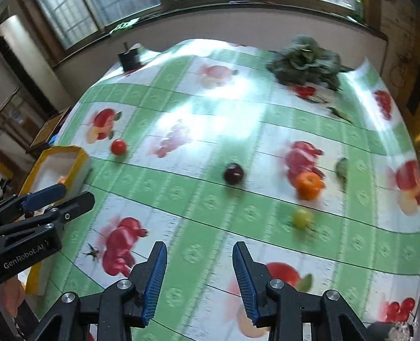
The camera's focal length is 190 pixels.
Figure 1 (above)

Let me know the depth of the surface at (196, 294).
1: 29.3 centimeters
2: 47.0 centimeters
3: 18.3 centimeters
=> 3
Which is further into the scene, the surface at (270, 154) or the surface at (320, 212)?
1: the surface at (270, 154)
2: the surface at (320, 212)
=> 1
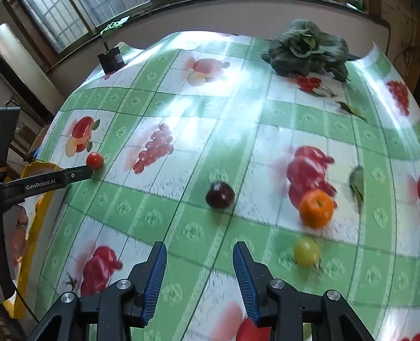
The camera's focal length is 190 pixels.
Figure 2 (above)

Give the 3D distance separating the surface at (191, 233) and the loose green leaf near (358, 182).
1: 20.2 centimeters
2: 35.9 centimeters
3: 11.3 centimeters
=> 1
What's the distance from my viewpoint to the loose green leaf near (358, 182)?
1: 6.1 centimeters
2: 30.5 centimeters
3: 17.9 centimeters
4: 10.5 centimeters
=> 3
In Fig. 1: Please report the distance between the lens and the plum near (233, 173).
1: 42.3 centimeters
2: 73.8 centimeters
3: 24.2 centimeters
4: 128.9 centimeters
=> 3
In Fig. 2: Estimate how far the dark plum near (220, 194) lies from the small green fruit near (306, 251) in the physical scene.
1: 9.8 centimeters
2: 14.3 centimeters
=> 1
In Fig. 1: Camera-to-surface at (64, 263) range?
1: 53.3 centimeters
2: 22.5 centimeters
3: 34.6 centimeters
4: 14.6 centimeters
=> 2
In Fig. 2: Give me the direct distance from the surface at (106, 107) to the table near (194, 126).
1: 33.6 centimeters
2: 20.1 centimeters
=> 2
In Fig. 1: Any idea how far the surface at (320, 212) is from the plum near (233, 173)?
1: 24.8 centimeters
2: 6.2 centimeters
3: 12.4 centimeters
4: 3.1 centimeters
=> 3
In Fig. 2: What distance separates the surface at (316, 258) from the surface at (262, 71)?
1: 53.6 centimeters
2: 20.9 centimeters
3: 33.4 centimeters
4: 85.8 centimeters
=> 3
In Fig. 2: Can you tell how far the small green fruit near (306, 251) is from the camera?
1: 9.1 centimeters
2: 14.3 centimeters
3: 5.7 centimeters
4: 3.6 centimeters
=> 2
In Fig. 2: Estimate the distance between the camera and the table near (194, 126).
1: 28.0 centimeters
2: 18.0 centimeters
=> 1
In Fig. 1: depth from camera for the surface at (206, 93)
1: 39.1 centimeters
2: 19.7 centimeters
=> 1
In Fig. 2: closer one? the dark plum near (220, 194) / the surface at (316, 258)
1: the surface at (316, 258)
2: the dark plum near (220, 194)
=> 1
